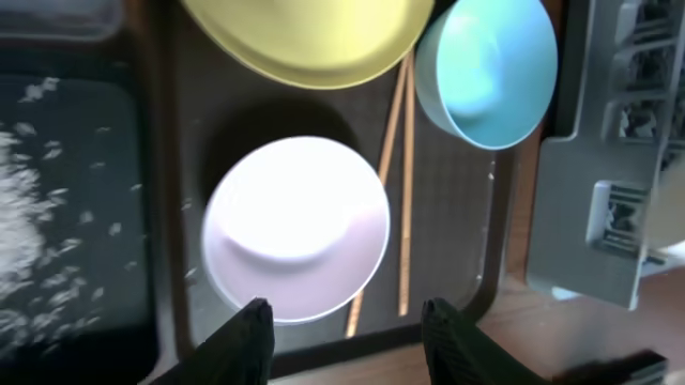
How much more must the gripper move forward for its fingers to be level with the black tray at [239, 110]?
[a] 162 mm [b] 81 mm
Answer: [a]
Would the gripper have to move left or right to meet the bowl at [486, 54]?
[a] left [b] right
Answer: [b]
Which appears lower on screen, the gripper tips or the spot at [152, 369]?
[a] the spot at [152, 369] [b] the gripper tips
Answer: [a]
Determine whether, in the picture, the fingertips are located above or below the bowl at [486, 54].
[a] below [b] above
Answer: [a]
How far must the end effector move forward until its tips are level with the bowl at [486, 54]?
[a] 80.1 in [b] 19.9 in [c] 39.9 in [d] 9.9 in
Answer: [d]
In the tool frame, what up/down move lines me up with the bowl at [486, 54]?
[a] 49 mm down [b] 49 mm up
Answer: [b]
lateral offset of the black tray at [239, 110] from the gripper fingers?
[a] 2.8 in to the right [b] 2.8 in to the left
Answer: [b]
